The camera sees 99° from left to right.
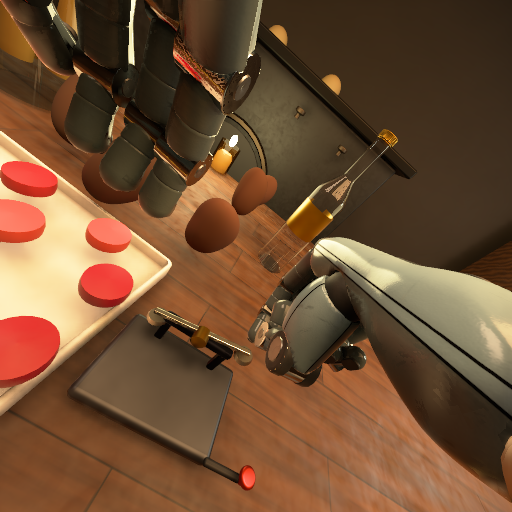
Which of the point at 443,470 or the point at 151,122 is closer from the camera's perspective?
the point at 151,122

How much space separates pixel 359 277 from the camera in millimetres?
89

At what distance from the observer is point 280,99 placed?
109.3 cm

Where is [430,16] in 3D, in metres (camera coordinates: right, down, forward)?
(1.075, -1.475, 1.341)

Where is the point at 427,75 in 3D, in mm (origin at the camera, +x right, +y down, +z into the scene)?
(1151, -1211, 1461)

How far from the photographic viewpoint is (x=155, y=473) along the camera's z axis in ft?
0.790

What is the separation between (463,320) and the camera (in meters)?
0.050

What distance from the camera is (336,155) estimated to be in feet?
3.784

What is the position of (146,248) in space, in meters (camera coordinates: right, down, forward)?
(-0.207, -0.014, 0.412)

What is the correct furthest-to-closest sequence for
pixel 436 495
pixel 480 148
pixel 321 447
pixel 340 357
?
pixel 480 148 → pixel 436 495 → pixel 321 447 → pixel 340 357

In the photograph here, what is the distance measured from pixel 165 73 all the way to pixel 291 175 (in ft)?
4.136

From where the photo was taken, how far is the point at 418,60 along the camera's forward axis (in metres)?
1.438

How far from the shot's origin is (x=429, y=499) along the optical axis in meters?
0.453

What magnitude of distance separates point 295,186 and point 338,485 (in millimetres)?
1203

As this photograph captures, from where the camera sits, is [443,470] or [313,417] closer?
[313,417]

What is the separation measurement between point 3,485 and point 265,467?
0.921 feet

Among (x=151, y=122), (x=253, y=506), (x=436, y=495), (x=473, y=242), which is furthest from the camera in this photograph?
(x=473, y=242)

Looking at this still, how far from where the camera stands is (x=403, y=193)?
1.807m

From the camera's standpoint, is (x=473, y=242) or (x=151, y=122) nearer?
(x=151, y=122)

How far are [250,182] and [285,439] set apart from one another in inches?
22.91

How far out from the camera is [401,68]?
147.2 centimetres

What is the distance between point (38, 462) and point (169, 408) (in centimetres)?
11.5

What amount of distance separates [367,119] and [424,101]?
0.364 metres
